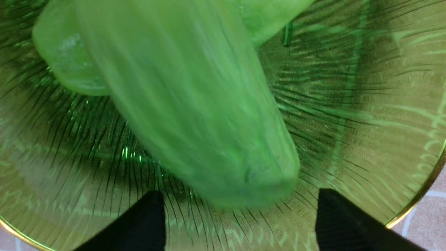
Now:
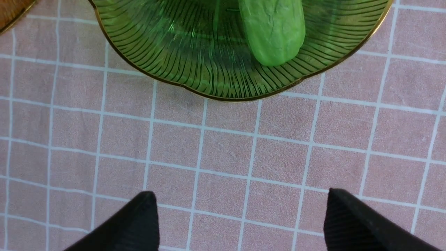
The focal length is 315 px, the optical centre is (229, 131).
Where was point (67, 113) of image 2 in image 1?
out of view
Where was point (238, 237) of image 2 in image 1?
out of view
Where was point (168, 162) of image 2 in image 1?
out of view
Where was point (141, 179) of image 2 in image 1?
out of view
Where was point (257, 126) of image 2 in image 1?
out of view
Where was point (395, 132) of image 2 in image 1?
out of view
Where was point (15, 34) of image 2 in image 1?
out of view
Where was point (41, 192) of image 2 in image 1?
out of view
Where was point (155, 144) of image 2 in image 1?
out of view
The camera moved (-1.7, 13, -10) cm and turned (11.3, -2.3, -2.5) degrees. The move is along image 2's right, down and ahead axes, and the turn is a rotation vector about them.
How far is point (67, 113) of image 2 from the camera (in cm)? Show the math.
In image 1: out of view, so can't triangulate
Depth by eye ~ 30.0 cm
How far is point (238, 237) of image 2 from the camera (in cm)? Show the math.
In image 1: out of view, so can't triangulate
Depth by eye ~ 29.2 cm
